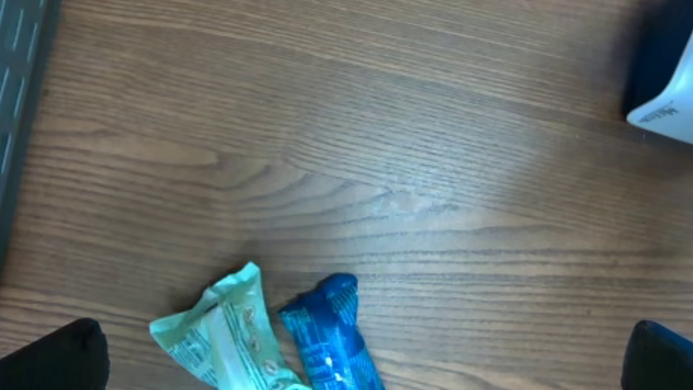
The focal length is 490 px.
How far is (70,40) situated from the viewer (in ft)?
1.182

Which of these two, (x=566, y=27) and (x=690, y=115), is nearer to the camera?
(x=690, y=115)

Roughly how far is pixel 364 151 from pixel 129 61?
188 millimetres

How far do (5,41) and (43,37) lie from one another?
0.053 meters

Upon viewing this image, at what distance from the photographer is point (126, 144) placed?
361mm

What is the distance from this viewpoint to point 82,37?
1.185ft

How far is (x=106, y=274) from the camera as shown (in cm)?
35.6

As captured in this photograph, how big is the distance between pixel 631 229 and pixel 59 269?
44.0 cm

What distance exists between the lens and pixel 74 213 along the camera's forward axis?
356 millimetres

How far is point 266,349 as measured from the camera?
336 millimetres

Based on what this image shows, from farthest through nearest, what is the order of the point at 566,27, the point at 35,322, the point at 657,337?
the point at 566,27 > the point at 35,322 > the point at 657,337

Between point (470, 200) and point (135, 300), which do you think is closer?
point (135, 300)

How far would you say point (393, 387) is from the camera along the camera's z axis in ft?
1.218

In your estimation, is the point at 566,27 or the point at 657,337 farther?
the point at 566,27

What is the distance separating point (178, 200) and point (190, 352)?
0.108 meters

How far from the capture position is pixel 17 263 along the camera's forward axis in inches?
13.81

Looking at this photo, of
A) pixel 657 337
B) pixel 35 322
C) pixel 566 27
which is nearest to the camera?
pixel 657 337

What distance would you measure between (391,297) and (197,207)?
0.159m

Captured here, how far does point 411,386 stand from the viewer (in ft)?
1.223

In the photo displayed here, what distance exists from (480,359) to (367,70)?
23.9cm

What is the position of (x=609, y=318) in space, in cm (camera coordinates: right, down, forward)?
(21.1, 9.9, 39.0)

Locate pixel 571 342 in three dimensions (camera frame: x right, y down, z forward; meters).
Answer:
(0.178, 0.116, 0.386)

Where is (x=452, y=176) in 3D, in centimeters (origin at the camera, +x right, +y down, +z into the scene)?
(8.3, -1.5, 38.3)
